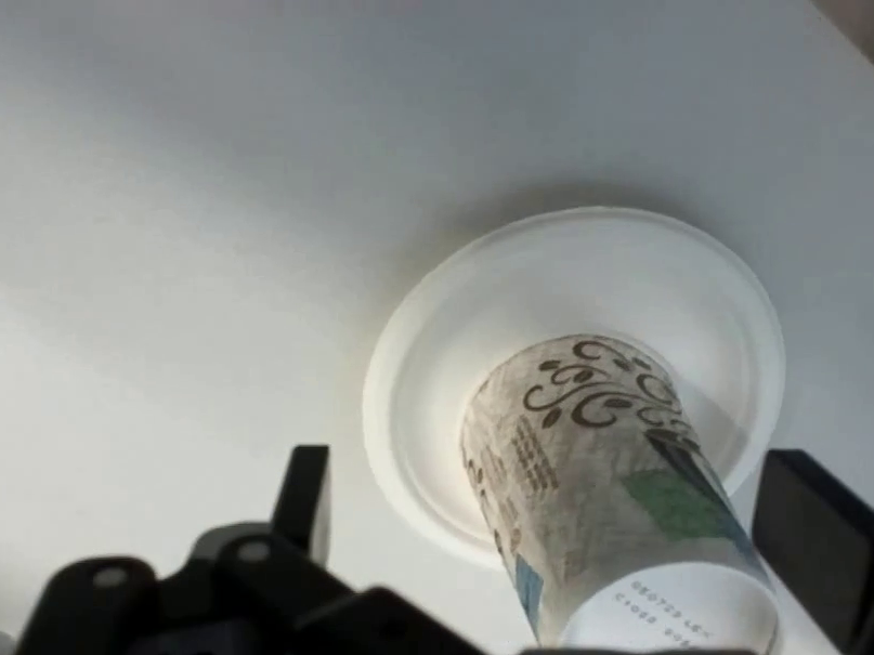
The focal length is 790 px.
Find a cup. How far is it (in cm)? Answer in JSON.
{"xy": [626, 548], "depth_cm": 19.9}
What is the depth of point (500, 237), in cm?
26.5
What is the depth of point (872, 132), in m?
0.254
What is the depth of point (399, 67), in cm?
23.7
